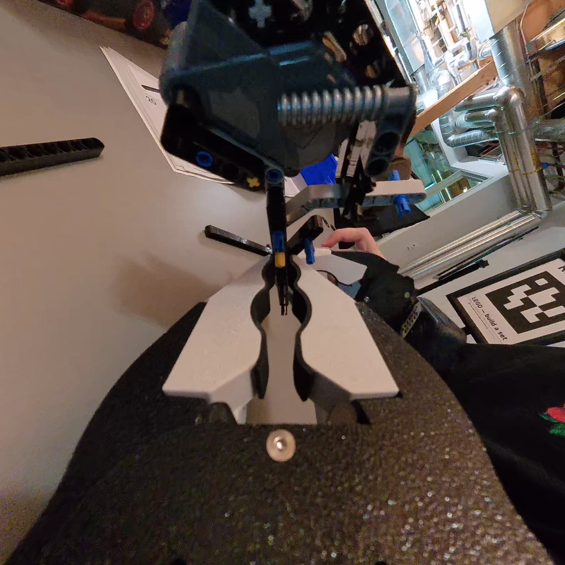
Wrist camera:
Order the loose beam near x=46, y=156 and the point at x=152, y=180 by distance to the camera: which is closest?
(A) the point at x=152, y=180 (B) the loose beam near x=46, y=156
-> (B)
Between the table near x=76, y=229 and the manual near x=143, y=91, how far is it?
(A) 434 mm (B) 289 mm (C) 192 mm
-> (C)
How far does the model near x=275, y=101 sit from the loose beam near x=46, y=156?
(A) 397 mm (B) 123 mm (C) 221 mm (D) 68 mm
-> (B)
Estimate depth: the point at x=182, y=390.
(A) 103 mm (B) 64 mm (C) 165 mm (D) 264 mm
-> (B)
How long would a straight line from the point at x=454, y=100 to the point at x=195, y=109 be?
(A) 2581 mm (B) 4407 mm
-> (B)
